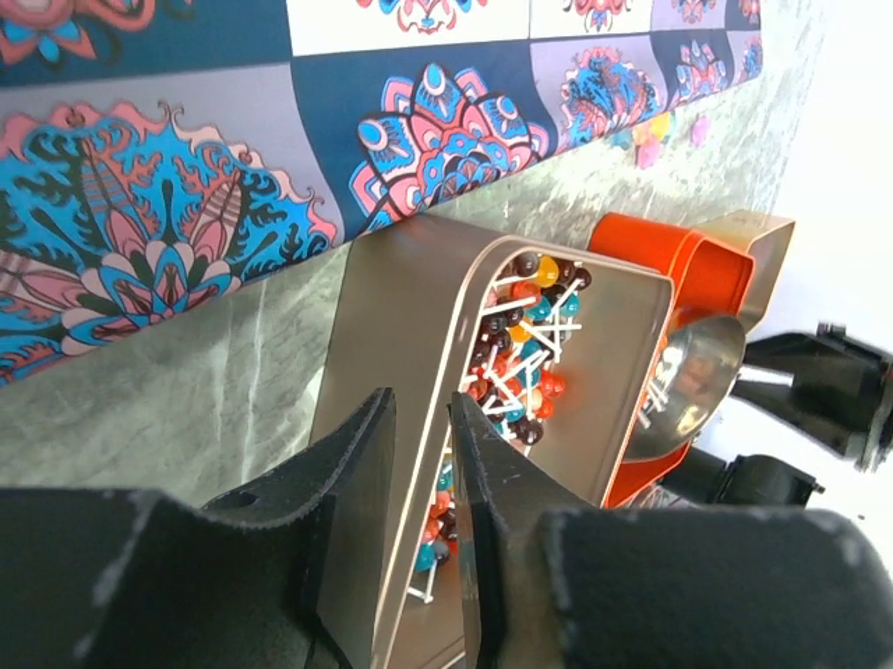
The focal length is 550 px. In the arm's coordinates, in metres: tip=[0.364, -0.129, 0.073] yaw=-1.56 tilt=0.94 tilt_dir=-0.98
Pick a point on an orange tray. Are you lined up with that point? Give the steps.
Orange tray: pixel (712, 272)
Where the gripper would land if lowered straight down: (291, 338)
Offset right in the image ≈ 0.381 m
Offset up in the image ≈ -0.057 m, ignoring height (the point only appears above the landing spot because of the viewpoint)
Image right, in the arm's axes = (cos(yaw), sin(yaw)) = (cos(-1.56), sin(-1.56)) = (0.011, -1.000)
Image up, in the arm's axes = (-sin(yaw), cos(yaw)) = (1.000, 0.011)
Move = offset right × image right + offset up × image up = 0.381 × (0.011, -1.000) + (-0.057) × (1.000, 0.011) = (-0.053, -0.382) m
Target = tip + move = (0.364, -0.129) + (-0.053, -0.382) = (0.311, -0.511) m
Distance to move = √((-0.053)² + (-0.382)²) = 0.386 m
Lined up (within 0.02 m)? 0.386 ≥ 0.02, so no
